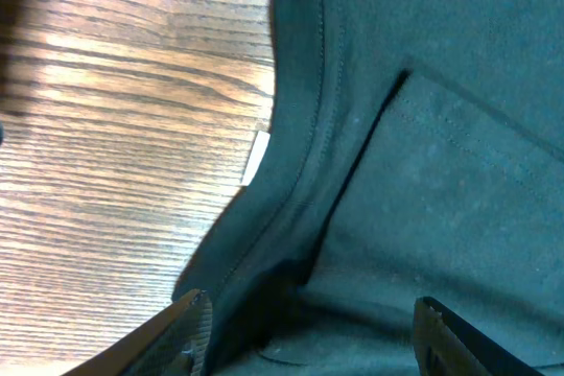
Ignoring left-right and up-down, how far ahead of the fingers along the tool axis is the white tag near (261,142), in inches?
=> Roughly 3.0 inches.
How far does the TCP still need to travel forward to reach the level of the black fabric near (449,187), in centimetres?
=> Roughly 8.2 centimetres.
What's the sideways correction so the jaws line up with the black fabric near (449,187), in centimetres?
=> Right by 6.8 centimetres.
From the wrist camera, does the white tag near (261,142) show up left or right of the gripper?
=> Left.
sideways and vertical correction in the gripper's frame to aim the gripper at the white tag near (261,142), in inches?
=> Left by 0.9 inches / up by 0.9 inches.
